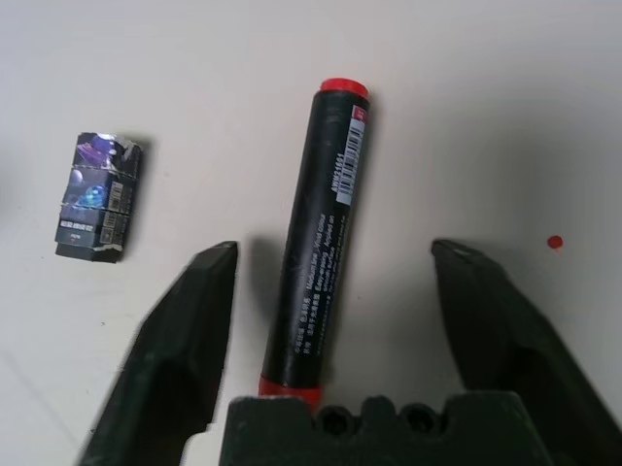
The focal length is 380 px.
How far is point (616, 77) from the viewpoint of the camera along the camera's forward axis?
0.383 ft

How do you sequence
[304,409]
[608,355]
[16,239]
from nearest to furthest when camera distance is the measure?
[304,409], [608,355], [16,239]

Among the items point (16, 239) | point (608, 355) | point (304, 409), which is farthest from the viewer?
point (16, 239)

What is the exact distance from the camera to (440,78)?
126 mm

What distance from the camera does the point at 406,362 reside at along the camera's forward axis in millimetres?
124

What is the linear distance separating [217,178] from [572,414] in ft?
0.376

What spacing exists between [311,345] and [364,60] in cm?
9.5

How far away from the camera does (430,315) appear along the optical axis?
12.5 cm

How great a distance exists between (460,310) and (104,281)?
4.68 inches

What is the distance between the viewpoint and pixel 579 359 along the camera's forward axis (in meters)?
0.117

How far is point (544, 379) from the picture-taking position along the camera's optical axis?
0.247 feet

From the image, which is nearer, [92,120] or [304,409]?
[304,409]

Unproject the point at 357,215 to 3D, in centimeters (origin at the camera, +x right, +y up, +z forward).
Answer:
(1.8, 0.6, 13.0)

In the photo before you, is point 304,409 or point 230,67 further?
point 230,67

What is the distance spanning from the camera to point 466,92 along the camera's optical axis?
12.5 centimetres

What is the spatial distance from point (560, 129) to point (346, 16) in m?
0.079

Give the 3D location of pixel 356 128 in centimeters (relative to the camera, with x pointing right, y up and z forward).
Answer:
(1.6, 3.3, 11.9)

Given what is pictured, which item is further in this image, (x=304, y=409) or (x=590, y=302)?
(x=590, y=302)

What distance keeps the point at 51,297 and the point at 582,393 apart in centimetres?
15.8

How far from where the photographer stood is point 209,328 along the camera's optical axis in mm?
87

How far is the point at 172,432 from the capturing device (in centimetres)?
7.5

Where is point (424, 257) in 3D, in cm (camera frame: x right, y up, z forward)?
(3.9, -0.8, 12.6)

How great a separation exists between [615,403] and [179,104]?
0.563 ft
